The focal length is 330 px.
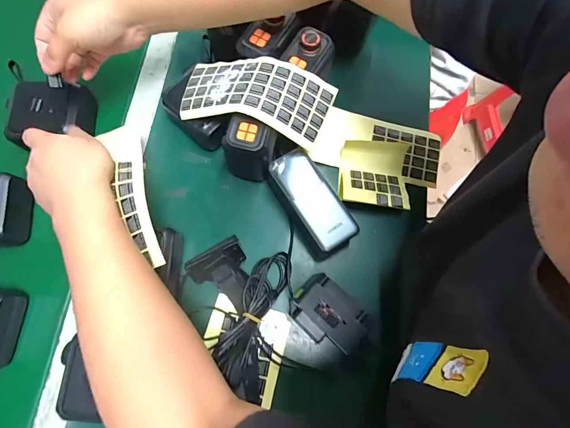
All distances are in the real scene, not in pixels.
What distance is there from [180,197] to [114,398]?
0.870ft

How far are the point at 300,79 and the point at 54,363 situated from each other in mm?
447

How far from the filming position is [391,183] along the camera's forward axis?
1.448 ft

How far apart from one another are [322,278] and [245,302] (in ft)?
0.312

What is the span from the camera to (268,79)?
375mm

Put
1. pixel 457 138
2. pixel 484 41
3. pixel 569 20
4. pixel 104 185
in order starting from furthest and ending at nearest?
pixel 457 138
pixel 104 185
pixel 484 41
pixel 569 20

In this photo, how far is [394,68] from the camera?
0.524 metres

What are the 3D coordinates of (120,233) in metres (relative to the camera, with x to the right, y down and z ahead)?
(-0.149, 0.018, 0.294)

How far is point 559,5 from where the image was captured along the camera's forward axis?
0.626 feet

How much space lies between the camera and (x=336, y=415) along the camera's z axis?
13.87 inches

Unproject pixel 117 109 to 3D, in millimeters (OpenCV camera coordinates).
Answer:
(-272, -169, 521)

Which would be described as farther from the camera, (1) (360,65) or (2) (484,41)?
(1) (360,65)

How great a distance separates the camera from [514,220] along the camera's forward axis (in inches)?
8.61

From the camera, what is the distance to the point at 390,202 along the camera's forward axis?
0.417m

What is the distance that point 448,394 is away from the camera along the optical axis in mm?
212

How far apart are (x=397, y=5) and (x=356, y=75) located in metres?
0.240

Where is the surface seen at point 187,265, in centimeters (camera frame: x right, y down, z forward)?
(-11.7, 6.2, 38.9)

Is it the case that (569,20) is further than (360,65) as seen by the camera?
No

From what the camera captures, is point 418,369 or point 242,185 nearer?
point 418,369

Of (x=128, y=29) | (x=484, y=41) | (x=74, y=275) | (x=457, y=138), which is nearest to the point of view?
(x=484, y=41)

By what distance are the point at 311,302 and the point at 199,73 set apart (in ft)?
1.042

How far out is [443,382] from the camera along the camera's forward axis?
0.223 metres

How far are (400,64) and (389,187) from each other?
0.225m
